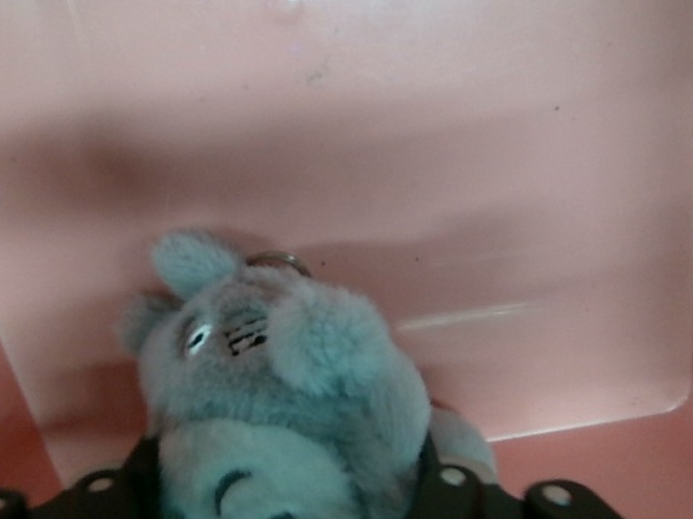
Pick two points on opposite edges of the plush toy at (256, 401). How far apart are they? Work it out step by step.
Real size: about 6.3 cm
Endpoints: (149, 424), (414, 368)
Size in the image = sqrt((414 - 149)^2 + (424 - 368)^2) = 271 px
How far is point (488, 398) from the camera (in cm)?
18.3
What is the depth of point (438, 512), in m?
0.098
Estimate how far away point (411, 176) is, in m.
0.158
